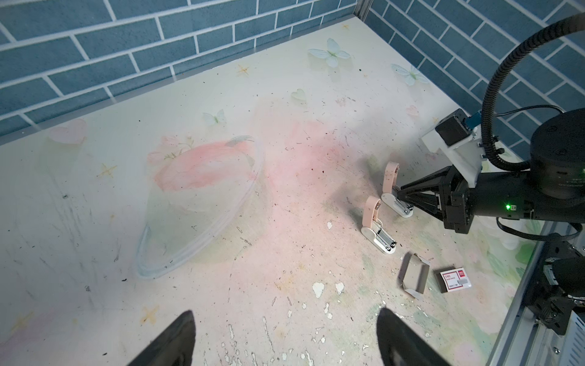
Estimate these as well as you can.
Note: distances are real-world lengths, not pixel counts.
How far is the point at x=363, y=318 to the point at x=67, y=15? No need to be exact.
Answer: 23 inches.
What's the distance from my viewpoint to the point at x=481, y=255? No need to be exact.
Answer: 16 inches.
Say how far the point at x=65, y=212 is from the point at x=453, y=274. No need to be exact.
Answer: 24 inches.
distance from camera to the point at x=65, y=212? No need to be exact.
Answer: 11 inches.
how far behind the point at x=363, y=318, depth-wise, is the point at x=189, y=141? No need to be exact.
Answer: 2 inches.
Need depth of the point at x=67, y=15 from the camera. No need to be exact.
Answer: 11 inches.
